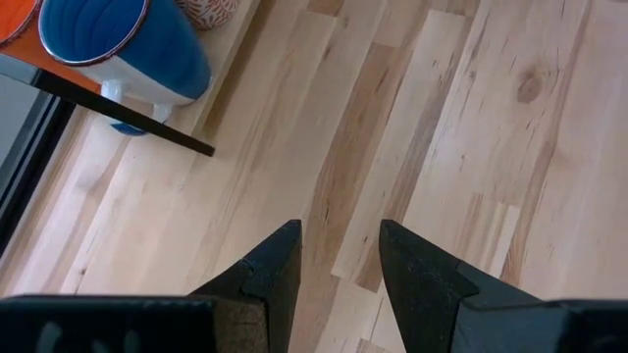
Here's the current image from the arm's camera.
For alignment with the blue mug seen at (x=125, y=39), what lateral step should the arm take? Left 13.1 centimetres.
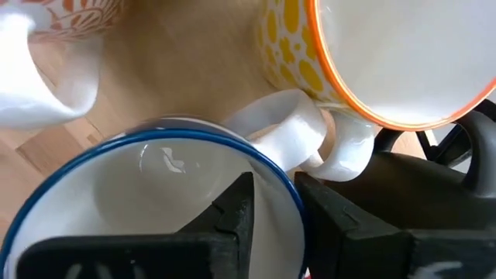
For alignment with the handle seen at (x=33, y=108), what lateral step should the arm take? Left 6.9 centimetres.
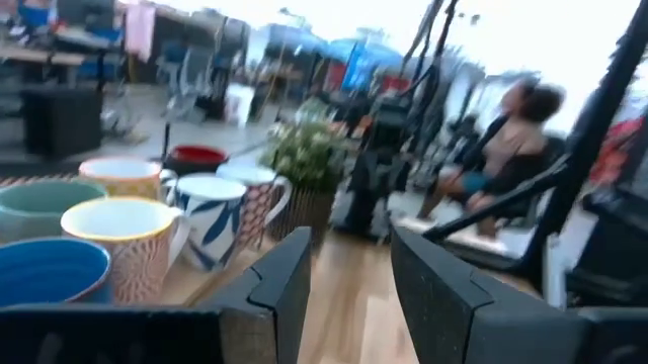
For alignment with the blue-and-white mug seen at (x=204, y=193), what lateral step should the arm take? Left 15.3 centimetres.
